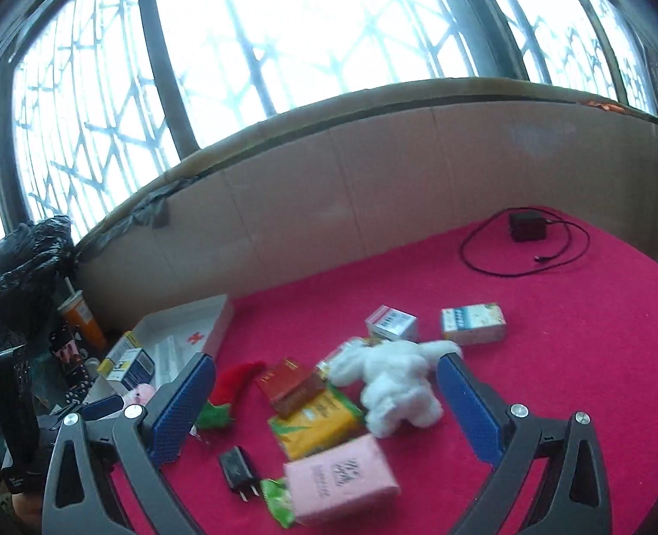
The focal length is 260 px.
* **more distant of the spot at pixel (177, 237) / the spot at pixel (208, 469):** the spot at pixel (177, 237)
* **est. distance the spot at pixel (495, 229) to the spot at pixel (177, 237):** 24.6 in
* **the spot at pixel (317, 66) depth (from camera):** 20.7 in
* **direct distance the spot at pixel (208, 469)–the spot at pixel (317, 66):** 31.5 in
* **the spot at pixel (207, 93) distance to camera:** 20.8 in
